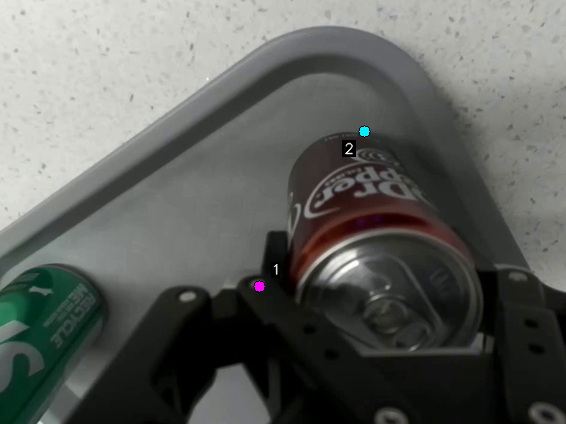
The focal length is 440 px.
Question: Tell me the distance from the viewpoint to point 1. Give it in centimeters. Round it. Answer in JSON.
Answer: {"estimate_cm": 12}

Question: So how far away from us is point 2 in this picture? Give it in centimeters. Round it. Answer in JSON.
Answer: {"estimate_cm": 21}

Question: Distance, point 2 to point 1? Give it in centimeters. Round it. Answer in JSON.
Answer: {"estimate_cm": 12}

